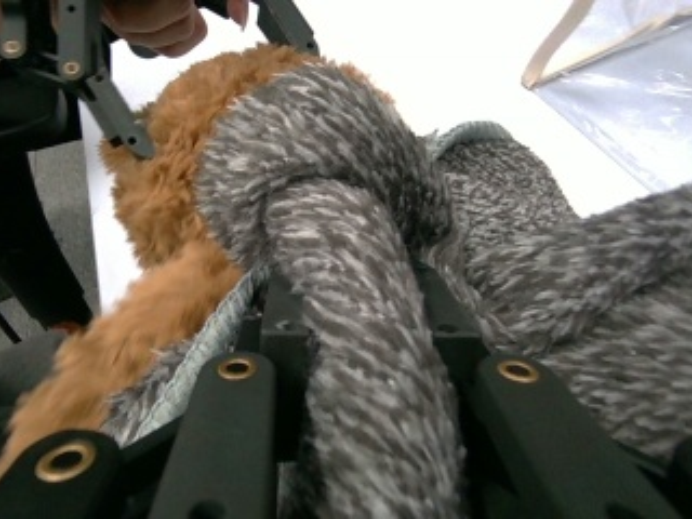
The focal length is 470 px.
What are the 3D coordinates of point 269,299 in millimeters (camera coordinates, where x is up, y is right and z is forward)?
(-7, -13, 80)

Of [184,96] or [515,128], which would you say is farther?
[515,128]

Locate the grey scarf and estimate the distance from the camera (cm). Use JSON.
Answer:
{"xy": [353, 325], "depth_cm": 7.2}

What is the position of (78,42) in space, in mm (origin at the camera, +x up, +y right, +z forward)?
(84, -103, 172)

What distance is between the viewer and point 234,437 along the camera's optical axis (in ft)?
0.18

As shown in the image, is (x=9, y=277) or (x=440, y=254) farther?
(x=9, y=277)

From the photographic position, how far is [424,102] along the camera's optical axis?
1.091ft

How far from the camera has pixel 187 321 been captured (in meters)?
0.13

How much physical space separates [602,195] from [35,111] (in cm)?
40.1

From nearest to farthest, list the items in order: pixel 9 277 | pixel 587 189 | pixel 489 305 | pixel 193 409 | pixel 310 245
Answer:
pixel 193 409
pixel 310 245
pixel 489 305
pixel 587 189
pixel 9 277

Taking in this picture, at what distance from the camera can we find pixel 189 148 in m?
0.18

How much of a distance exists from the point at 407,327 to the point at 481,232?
0.05 metres

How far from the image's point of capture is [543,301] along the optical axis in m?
0.10

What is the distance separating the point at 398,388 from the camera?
0.07m

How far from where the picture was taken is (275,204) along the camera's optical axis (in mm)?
88

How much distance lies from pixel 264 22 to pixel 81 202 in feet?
4.62

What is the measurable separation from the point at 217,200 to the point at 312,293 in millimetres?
30

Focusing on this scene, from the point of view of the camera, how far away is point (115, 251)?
289 mm
